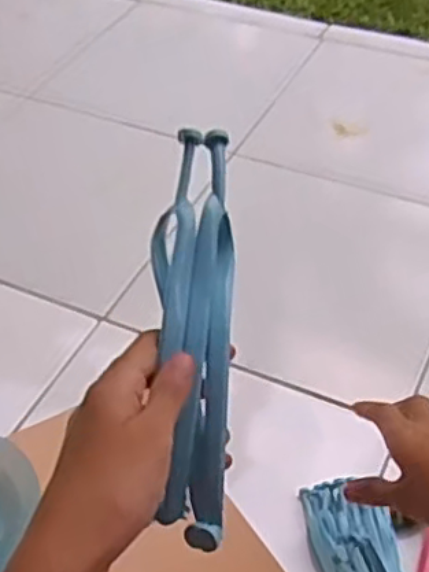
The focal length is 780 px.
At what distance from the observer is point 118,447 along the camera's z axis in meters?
0.31

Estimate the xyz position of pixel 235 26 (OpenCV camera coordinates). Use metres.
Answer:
(0.038, -0.481, 1.503)

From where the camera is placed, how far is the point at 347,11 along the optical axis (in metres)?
2.02

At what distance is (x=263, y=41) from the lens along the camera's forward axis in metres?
1.50

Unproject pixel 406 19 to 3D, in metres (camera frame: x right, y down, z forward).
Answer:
(0.465, -0.641, 1.965)

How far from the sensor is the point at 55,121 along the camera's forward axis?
1.32 m

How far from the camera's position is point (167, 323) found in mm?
366

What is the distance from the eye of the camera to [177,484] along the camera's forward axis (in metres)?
0.36

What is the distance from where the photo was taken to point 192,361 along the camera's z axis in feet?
1.19

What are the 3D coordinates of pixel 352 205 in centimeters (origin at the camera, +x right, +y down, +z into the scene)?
(21.1, -12.1, 120.9)

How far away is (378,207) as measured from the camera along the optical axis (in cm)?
118.3

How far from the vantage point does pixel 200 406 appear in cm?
36.4

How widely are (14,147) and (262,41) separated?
1.724ft

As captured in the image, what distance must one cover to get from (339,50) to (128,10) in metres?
0.44
